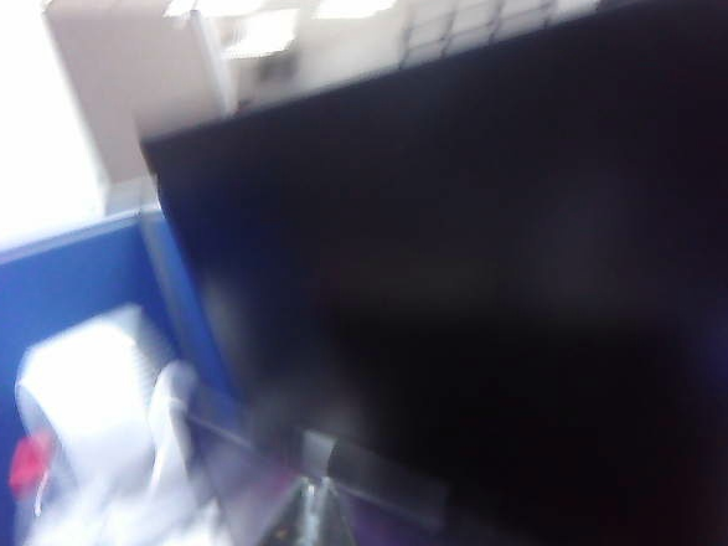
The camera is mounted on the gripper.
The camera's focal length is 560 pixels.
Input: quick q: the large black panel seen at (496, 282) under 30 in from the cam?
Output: yes
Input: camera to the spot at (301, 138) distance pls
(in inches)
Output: About 15.4 in.
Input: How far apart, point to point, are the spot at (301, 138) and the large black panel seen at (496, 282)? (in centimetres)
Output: Just about 16.7 cm.
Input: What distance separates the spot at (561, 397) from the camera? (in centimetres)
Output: About 34.4 cm.
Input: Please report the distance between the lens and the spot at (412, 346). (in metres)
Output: I'd estimate 0.411 m.
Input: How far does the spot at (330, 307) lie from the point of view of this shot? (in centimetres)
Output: About 45.4 cm.
